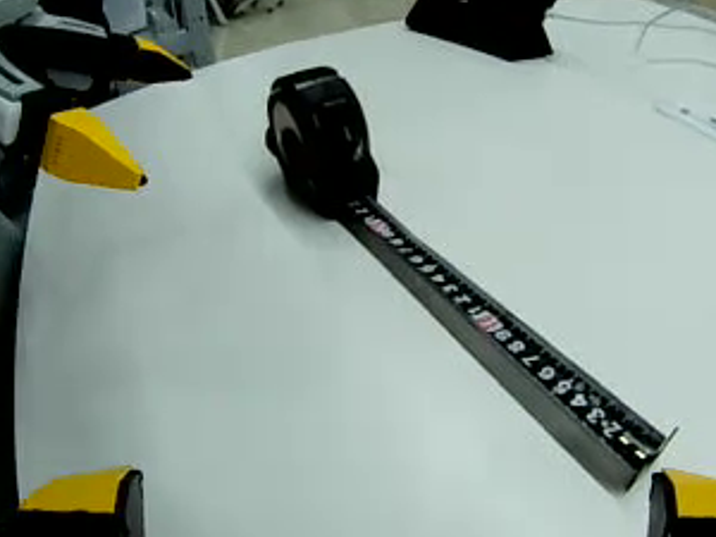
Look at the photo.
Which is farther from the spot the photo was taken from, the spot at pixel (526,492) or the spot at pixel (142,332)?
spot at pixel (142,332)

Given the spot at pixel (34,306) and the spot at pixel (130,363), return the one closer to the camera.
spot at pixel (130,363)

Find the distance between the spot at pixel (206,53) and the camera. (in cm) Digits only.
100.6

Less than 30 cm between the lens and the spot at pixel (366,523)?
yes

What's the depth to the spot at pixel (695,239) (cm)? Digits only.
27.6

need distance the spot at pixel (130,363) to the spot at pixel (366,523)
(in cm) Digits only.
14.7

